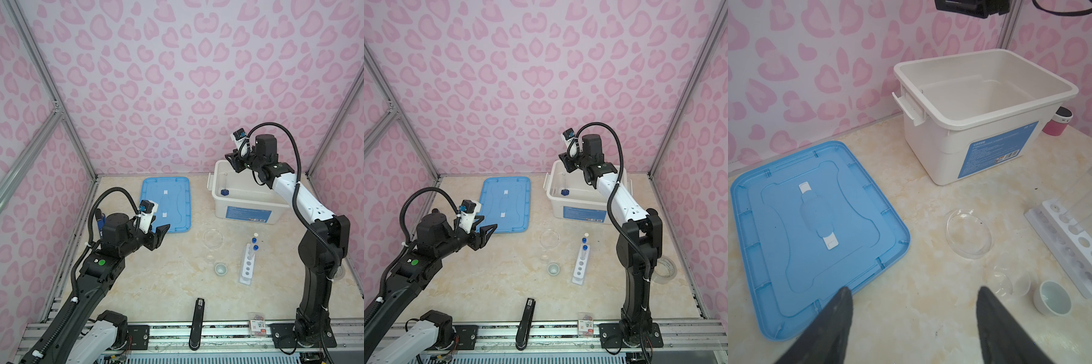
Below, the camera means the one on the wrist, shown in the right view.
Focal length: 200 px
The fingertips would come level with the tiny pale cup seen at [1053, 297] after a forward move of 14 centimeters.
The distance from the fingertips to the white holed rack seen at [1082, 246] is 37 centimeters.
